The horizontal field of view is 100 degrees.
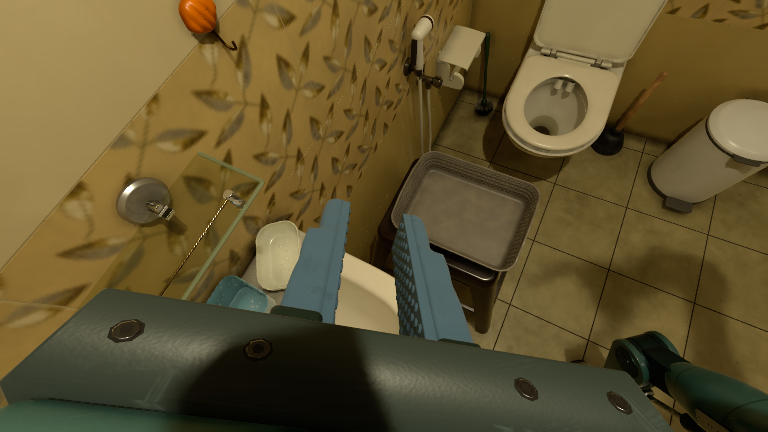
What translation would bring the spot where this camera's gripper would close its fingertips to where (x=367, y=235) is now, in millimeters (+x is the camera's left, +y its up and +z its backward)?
(59, -72, -1108)

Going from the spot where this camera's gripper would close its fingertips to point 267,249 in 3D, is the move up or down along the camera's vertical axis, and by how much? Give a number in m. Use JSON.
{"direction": "down", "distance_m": 0.063}

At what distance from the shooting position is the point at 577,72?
3.908 feet

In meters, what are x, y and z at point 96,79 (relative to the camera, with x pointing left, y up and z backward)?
(0.285, 0.135, -0.319)

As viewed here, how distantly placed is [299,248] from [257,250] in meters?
0.086

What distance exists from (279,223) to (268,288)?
5.00 inches

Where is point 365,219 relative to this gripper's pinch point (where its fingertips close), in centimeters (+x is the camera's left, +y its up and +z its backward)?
(6.1, -0.8, -101.8)

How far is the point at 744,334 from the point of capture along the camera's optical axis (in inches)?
45.84

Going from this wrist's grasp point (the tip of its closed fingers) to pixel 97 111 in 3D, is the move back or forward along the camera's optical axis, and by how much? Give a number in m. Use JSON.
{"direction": "forward", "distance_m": 0.177}

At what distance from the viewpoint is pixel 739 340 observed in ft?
3.805

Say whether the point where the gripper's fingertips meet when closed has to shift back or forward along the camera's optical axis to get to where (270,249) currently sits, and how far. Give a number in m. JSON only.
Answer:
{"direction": "forward", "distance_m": 0.500}

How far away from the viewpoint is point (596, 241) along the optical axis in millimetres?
1358

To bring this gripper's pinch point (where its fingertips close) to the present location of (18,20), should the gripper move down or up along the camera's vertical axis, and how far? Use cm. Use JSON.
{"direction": "up", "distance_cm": 16.2}

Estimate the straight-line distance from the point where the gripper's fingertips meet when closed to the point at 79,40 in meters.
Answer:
0.352

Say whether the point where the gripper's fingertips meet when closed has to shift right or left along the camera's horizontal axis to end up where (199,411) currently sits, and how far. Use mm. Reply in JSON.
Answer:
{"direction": "left", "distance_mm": 20}

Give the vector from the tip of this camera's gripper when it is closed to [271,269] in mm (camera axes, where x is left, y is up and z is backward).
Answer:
(216, -101, -484)

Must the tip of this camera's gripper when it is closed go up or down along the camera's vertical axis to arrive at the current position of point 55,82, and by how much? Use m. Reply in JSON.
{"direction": "up", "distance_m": 0.126}

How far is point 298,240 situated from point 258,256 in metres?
0.085

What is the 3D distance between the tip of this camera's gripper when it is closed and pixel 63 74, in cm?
35.0

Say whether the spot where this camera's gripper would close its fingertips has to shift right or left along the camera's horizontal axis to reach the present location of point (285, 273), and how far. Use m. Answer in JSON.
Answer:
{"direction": "left", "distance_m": 0.187}
